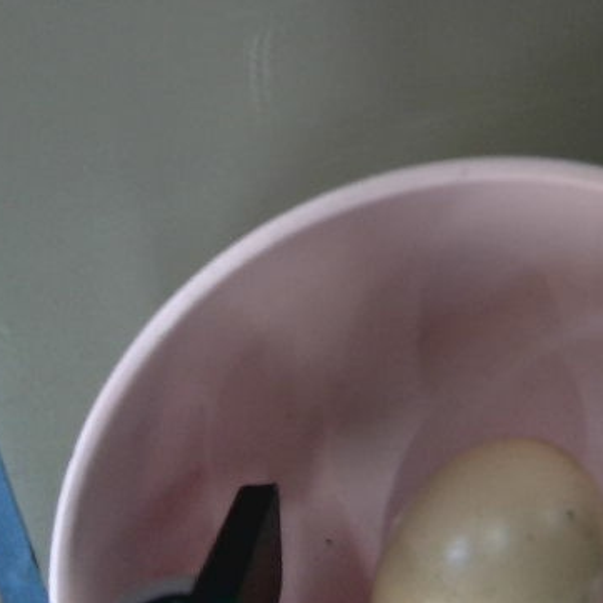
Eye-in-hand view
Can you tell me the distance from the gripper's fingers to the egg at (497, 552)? 0.7 inches
